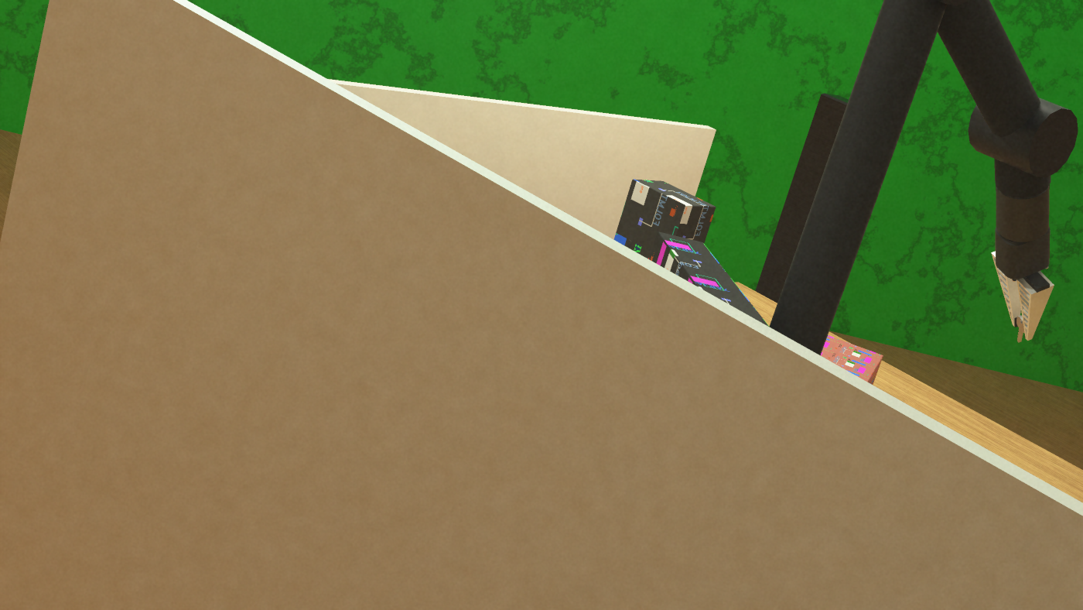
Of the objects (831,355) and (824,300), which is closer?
(824,300)

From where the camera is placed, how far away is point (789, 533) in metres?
1.105

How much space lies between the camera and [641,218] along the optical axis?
236.4cm

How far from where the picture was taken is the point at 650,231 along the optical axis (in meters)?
2.353

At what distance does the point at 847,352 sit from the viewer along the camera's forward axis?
2.307 m

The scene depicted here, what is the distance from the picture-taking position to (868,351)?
2345mm

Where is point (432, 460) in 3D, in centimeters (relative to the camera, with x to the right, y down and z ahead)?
(-8.5, 12.1, 136.4)

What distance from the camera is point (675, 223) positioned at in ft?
7.623

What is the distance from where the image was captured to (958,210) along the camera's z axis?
5.340 m

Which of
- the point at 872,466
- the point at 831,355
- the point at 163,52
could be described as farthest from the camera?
the point at 831,355

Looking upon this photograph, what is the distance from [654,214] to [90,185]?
0.842 metres

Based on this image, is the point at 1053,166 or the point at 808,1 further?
the point at 808,1

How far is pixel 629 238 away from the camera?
2380 millimetres

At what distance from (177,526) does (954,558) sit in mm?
851

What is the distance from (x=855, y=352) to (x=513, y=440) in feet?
3.654

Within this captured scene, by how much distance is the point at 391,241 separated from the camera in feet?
4.608

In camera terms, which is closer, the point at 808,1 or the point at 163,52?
the point at 163,52

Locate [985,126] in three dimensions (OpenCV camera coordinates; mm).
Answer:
(483, -194, 1905)

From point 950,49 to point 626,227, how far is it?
26.25 inches

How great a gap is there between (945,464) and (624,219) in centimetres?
138.6

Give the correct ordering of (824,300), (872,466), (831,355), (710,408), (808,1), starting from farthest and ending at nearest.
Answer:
(808,1) > (831,355) > (824,300) > (710,408) > (872,466)

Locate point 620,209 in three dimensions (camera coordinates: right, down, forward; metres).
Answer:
(0.122, -0.148, 2.723)

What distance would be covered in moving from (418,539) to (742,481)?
0.339 m
